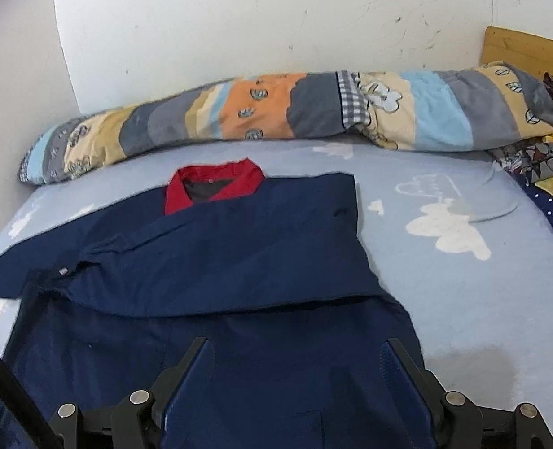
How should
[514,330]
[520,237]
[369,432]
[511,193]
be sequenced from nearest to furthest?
[369,432] → [514,330] → [520,237] → [511,193]

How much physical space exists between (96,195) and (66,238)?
0.574 ft

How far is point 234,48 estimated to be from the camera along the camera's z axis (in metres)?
0.969

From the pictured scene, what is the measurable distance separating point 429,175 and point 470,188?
8.4cm

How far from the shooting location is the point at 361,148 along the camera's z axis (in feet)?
1.886

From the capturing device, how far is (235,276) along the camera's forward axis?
31.0 centimetres

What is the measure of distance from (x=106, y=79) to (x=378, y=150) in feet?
4.211

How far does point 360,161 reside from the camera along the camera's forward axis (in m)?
0.530

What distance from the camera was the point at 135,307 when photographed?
29.4cm

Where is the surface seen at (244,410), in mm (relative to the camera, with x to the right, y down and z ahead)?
(-29, 153, 192)

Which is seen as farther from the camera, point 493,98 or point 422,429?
point 493,98

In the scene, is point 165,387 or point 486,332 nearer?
point 165,387

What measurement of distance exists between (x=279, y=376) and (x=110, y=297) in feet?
0.820

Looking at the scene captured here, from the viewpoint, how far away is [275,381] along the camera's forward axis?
20.9 cm

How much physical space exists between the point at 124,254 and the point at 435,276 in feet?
1.409

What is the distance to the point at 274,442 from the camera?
16.6 centimetres

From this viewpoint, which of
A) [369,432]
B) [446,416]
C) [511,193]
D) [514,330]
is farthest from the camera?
[511,193]

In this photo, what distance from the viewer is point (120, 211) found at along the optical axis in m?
0.476

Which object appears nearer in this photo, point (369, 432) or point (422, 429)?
point (422, 429)

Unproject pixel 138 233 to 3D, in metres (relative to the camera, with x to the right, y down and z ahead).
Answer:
(-0.222, 0.007, 0.408)

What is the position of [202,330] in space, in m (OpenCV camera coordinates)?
(-0.078, 0.106, 0.262)

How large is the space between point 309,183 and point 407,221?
0.525 feet

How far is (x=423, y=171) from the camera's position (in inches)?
18.74
